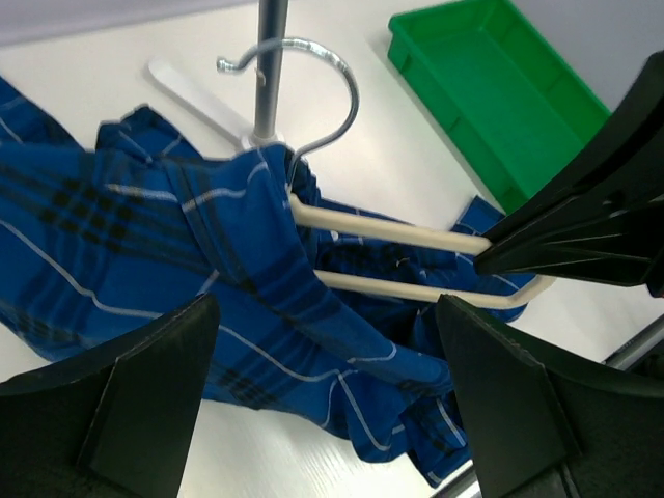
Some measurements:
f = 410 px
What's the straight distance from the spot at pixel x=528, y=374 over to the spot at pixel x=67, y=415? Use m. 0.085 metres
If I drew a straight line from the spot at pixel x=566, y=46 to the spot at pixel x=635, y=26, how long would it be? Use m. 0.112 metres
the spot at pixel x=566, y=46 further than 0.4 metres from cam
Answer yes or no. yes
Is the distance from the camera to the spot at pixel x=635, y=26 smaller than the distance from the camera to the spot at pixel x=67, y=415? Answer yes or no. no
